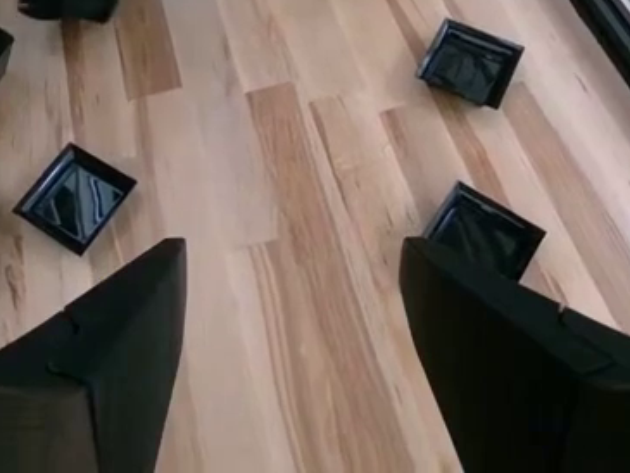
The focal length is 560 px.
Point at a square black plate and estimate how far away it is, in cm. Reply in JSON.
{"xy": [71, 202], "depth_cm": 38.2}
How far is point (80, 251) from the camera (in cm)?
36.6
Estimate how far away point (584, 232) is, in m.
0.364
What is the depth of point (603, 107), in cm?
40.4
